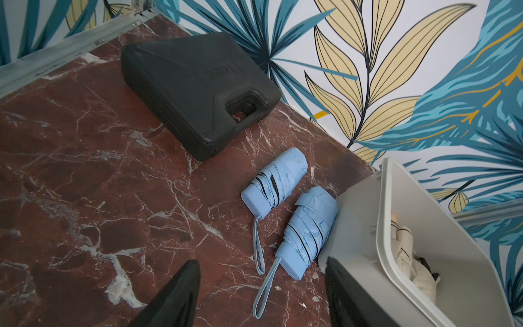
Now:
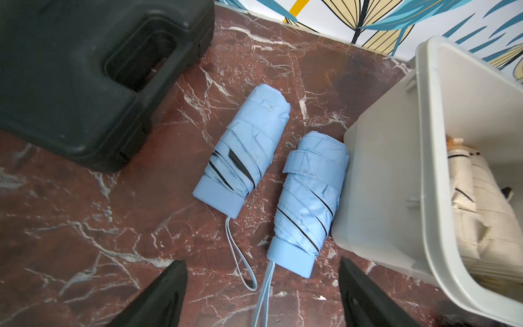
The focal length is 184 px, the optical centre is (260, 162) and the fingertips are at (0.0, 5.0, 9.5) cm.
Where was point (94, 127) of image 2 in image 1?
[218, 132]
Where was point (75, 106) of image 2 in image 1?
[212, 119]
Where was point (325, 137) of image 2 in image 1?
[326, 192]
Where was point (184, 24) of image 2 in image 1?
[265, 102]
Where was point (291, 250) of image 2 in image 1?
[294, 253]
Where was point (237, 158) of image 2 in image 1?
[274, 181]
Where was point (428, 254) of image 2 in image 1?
[378, 252]
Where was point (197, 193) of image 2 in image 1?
[245, 193]
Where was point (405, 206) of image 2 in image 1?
[369, 232]
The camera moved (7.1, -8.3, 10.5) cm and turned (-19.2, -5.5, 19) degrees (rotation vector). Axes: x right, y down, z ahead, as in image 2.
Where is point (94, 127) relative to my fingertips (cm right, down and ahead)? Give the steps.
Same point in image 1: (218, 132)
Lens distortion: small
With the camera's turn undone = (218, 132) rotated by (19.2, 5.5, -19) degrees = (214, 80)
Shift in x = 214 - 94 = 120 px
Pixels from centre = 214 - 260 = -46 px
Depth = (focal length * move right - pixels from centre * move ahead) / shift = (184 * 7.1 - (-46) * 10.5) / 120 = (1306.4 - (-483)) / 120 = 1789.4 / 120 = 14.9 cm
Right of the camera: about -13.6 cm
Down from the camera: about -2.6 cm
From the fingertips = (right, down, depth) - fingertips = (-13.6, -2.6, 14.9) - (0.0, 5.0, 9.5) = (-13.6, -7.6, 5.4) cm
Between the fingers? no
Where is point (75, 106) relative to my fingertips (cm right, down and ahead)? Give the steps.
Same point in image 1: (212, 119)
Lens distortion: small
With the camera's turn undone = (212, 119) rotated by (19.2, 5.5, -19) degrees = (202, 67)
Shift in x = 202 - 75 = 127 px
Pixels from centre = 202 - 260 = -58 px
Depth = (focal length * move right - pixels from centre * move ahead) / shift = (184 * 7.1 - (-58) * 10.5) / 127 = (1306.4 - (-609)) / 127 = 1915.4 / 127 = 15.1 cm
Right of the camera: about -15.3 cm
Down from the camera: about -4.4 cm
From the fingertips = (right, down, depth) - fingertips = (-15.3, -4.4, 15.1) - (0.0, 5.0, 9.5) = (-15.3, -9.4, 5.6) cm
Between the fingers? no
